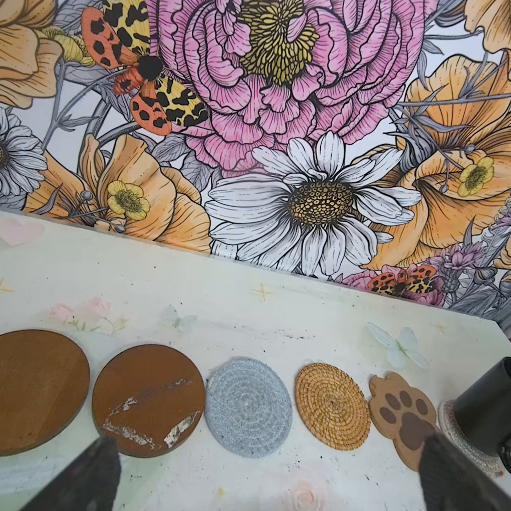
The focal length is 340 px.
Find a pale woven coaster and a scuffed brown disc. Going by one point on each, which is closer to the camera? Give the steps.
Pale woven coaster: at (450, 424), depth: about 48.1 cm
Scuffed brown disc: at (150, 394), depth: about 34.1 cm
Depths: 34.1 < 48.1
Closer: scuffed brown disc
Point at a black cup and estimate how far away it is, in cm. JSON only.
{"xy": [495, 406], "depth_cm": 42.5}
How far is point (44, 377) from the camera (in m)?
0.314
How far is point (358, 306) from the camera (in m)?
0.605
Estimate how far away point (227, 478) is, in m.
0.326
